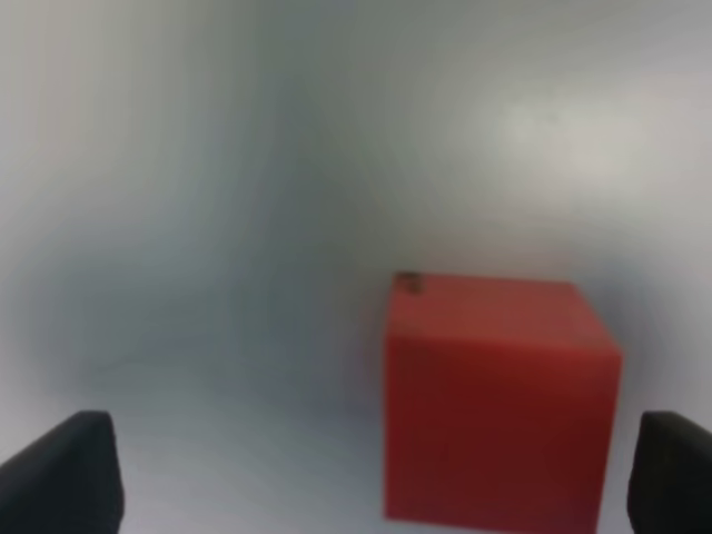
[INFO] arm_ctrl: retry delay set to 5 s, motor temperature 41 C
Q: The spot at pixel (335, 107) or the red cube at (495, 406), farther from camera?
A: The spot at pixel (335, 107) is more distant.
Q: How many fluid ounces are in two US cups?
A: There are 16 US fluid ounces in two US cups.
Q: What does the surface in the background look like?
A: It is a blurry, smooth grey surface with soft bright reflections.
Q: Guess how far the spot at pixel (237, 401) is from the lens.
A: It's 16.5cm away.
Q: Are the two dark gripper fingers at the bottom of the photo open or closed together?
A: Open, with a gap between them
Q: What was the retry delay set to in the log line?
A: 5 s
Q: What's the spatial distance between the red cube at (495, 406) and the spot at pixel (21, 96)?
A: About 12.1cm apart.
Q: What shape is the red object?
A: It is a cube-like block with flat faces and straight edges.
